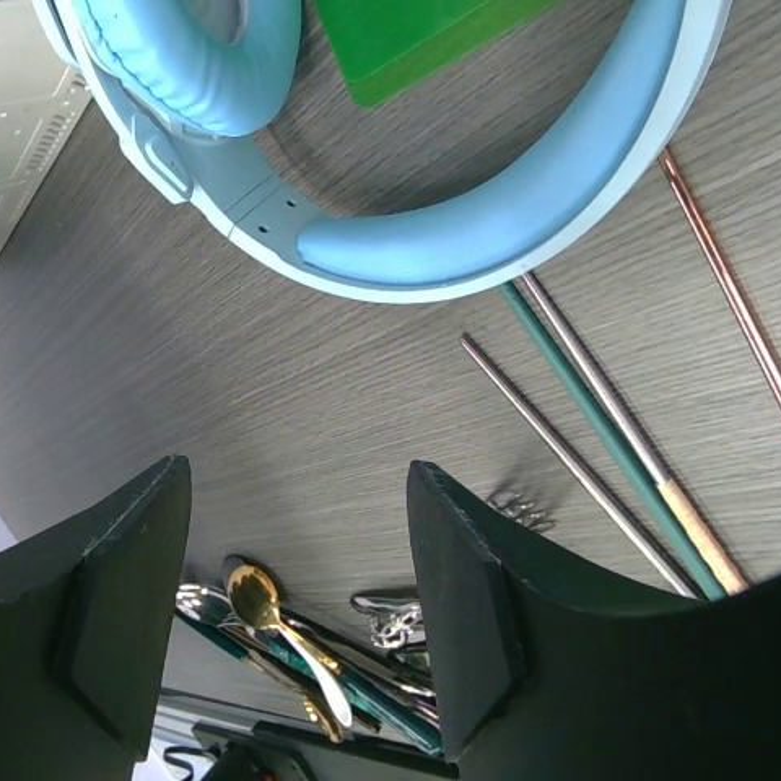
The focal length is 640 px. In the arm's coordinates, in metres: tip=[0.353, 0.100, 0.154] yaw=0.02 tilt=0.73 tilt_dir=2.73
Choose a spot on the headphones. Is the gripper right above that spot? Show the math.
Headphones: pixel (184, 80)
Going straight down, the gripper lands at: (530, 282)
Error right in the image ≈ -0.092 m
Error up in the image ≈ 0.069 m
Image right, in the arm's axes = (cos(yaw), sin(yaw)) = (cos(0.02), sin(0.02)) = (1.000, 0.020)
Image up, in the arm's axes = (-sin(yaw), cos(yaw)) = (-0.020, 1.000)
Move = error right × image right + error up × image up = -0.092 × (1.000, 0.020) + 0.069 × (-0.020, 1.000) = (-0.093, 0.067) m
New position = tip + move = (0.353, 0.100) + (-0.093, 0.067) = (0.260, 0.167) m
Length of the move = √((-0.093)² + 0.067²) = 0.115 m
Lined up (within 0.02 m)? 0.115 ≥ 0.02, so no
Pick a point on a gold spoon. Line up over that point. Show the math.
Gold spoon: pixel (253, 594)
Going straight down, the gripper lands at: (530, 282)
Error right in the image ≈ -0.147 m
Error up in the image ≈ -0.284 m
Image right, in the arm's axes = (cos(yaw), sin(yaw)) = (cos(0.02), sin(0.02)) = (1.000, 0.020)
Image up, in the arm's axes = (-sin(yaw), cos(yaw)) = (-0.020, 1.000)
Move = error right × image right + error up × image up = -0.147 × (1.000, 0.020) + (-0.284) × (-0.020, 1.000) = (-0.141, -0.287) m
New position = tip + move = (0.353, 0.100) + (-0.141, -0.287) = (0.212, -0.187) m
Length of the move = √((-0.141)² + (-0.287)²) = 0.320 m
Already lined up (within 0.02 m)? 0.320 ≥ 0.02, so no
